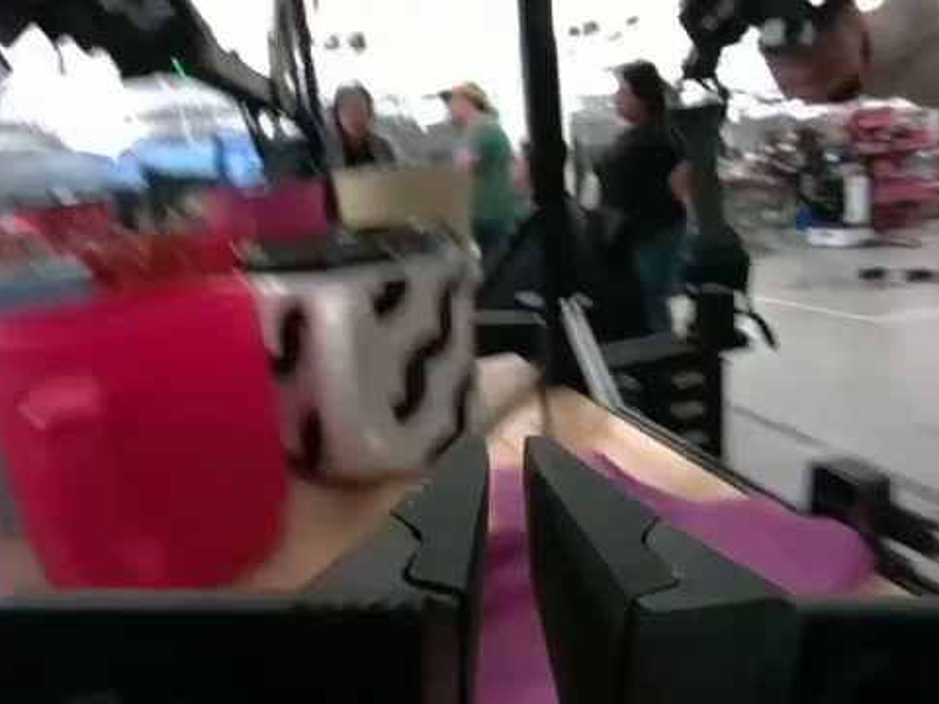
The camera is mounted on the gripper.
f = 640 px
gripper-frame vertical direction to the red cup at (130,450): Down
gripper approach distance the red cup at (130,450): 0.051m
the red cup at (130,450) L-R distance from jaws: Left by 0.096m
